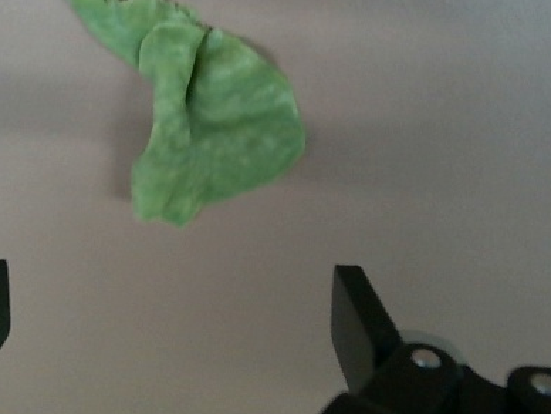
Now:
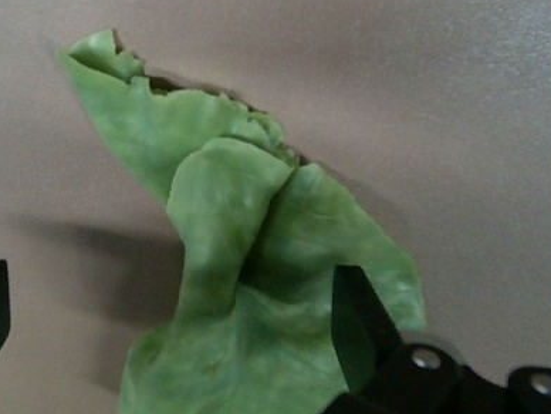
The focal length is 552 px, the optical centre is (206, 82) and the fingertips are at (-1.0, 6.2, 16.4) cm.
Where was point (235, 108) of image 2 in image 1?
[167, 4]
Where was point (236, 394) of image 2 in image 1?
[196, 164]
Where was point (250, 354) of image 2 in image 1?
[200, 139]
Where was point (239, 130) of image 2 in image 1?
[171, 15]
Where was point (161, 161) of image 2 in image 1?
[131, 42]
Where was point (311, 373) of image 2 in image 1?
[236, 145]
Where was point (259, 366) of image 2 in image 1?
[205, 145]
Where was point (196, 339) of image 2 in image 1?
[168, 134]
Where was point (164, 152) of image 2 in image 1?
[131, 36]
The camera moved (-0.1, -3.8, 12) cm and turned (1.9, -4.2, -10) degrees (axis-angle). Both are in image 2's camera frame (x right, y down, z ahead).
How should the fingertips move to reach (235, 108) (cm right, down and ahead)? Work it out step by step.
Match in image 1: (167, 4)
Lens distortion: small
Corrected for the turn = (167, 4) rotated by (-1.9, 4.2, 10) degrees = (220, 21)
Parallax in y = 21 - 108 = -87 px
Pixels from centre = 21 - 82 = -61 px
Depth = (focal length * move down - pixels from centre * move ahead) / parallax = (552 * (-3.8) - (-61) * 12) / (-87) = (-2097.6 - (-732)) / (-87) = -1365.6 / (-87) = 15.7 cm
Right of the camera = (x - centre x) * depth / focal length = (235 - 206) * 15.7 / 552 = 0.8 cm
Down from the camera = (y - centre y) * depth / focal length = (108 - 82) * 15.7 / 552 = 0.7 cm
From the fingertips = (right, down, depth) - fingertips = (0.8, 0.7, 15.7) - (-1.0, 6.2, 16.4) = (1.8, -5.5, -0.7) cm
If I closed now, would that point be between the fingertips? no
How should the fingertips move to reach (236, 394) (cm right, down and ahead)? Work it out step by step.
Match in image 1: (196, 164)
Lens distortion: small
Corrected for the turn = (196, 164) rotated by (-1.9, 4.2, 10) degrees = (221, 183)
Parallax in y = 183 - 394 = -211 px
Pixels from centre = 183 - 82 = 101 px
Depth = (focal length * move down - pixels from centre * move ahead) / parallax = (552 * (-3.8) - 101 * 12) / (-211) = (-2097.6 - 1212) / (-211) = -3309.6 / (-211) = 15.7 cm
Right of the camera = (x - centre x) * depth / focal length = (236 - 206) * 15.7 / 552 = 0.9 cm
Down from the camera = (y - centre y) * depth / focal length = (394 - 82) * 15.7 / 552 = 8.9 cm
From the fingertips = (right, down, depth) - fingertips = (0.9, 8.9, 15.7) - (-1.0, 6.2, 16.4) = (1.9, 2.7, -0.7) cm
If I closed now, would that point be between the fingertips? no
